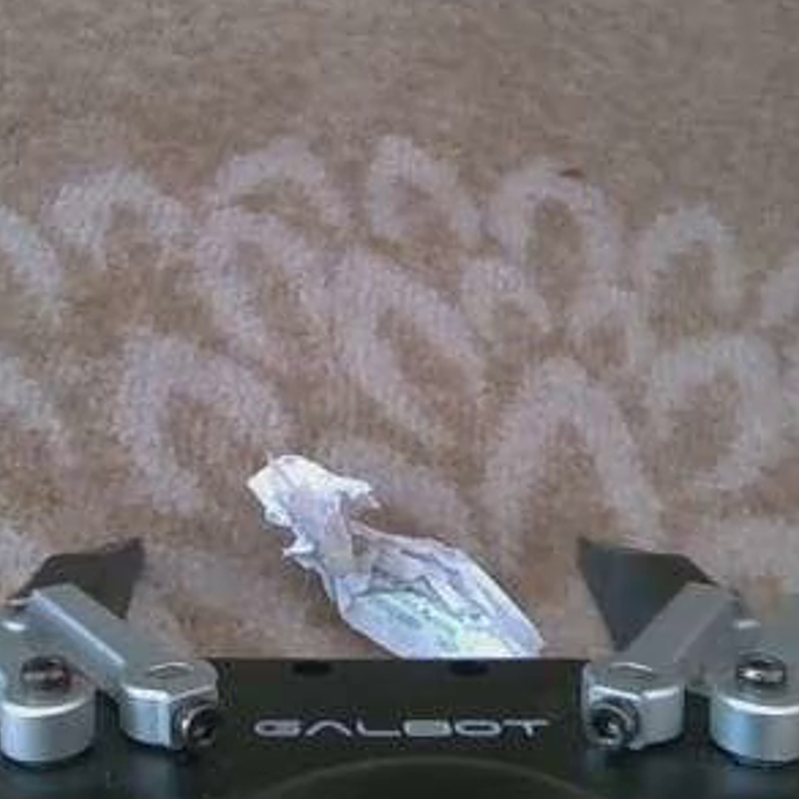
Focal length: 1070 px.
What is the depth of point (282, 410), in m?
0.251
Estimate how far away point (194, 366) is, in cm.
25.5
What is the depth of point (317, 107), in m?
0.335
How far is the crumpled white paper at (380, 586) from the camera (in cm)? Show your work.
Actual span ≈ 2.2 cm
Edges: (351, 628), (414, 538)
Span in the image = √((414 - 351)² + (628 - 538)²) = 110 px
Depth = focal length × actual span / span in the image = 1070 × 2.2 / 110 = 21.4 cm
